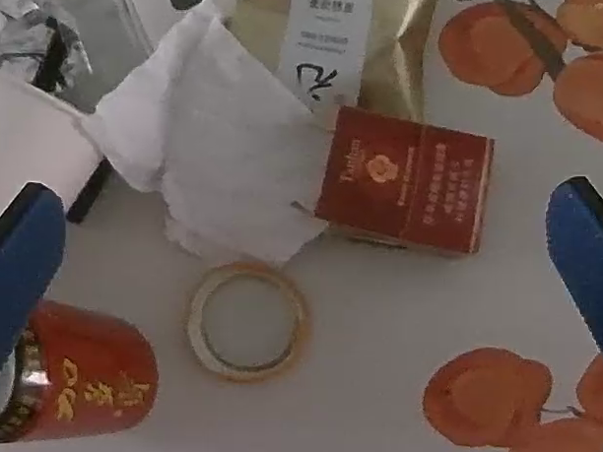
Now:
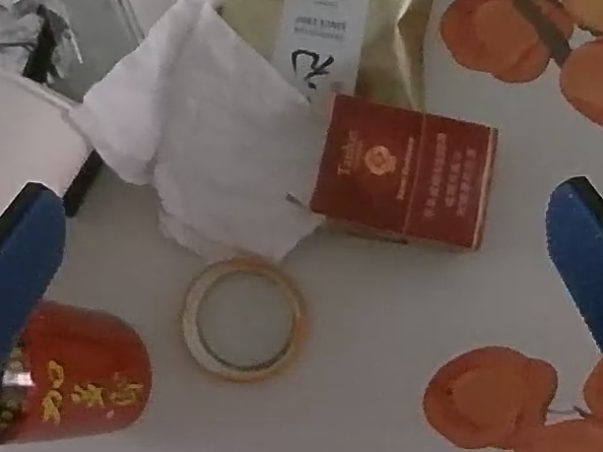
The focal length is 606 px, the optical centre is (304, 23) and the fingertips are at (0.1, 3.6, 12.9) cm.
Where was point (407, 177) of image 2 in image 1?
[408, 184]
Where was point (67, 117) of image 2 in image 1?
[78, 125]
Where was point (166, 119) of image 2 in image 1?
[172, 129]
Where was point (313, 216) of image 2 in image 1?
[317, 221]
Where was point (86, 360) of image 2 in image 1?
[90, 360]
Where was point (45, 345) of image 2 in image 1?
[57, 343]
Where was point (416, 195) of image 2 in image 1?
[416, 202]
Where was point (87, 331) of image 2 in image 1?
[88, 331]
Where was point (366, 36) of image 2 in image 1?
[367, 51]
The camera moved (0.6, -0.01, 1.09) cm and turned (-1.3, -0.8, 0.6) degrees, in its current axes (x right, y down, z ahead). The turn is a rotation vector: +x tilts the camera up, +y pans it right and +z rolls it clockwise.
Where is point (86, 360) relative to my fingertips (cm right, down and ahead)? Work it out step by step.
In image 1: (90, 360)
Lens distortion: too large to triangulate
Depth by eye ~ 20.4 cm
Right of the camera ~ -8.8 cm
Down from the camera ~ 13.5 cm
From the fingertips = (right, down, depth) - fingertips = (-8.8, 13.5, 20.4) - (0.1, 3.6, 12.9) = (-8.9, 9.9, 7.5) cm
Between the fingers? no
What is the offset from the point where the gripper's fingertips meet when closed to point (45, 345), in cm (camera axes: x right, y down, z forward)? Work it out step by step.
In image 1: (57, 343)
Lens distortion: too large to triangulate
Depth by eye ~ 18.6 cm
Right of the camera ~ -9.6 cm
Down from the camera ~ 11.9 cm
From the fingertips = (right, down, depth) - fingertips = (-9.6, 11.9, 18.6) - (0.1, 3.6, 12.9) = (-9.7, 8.3, 5.7) cm
Between the fingers? no
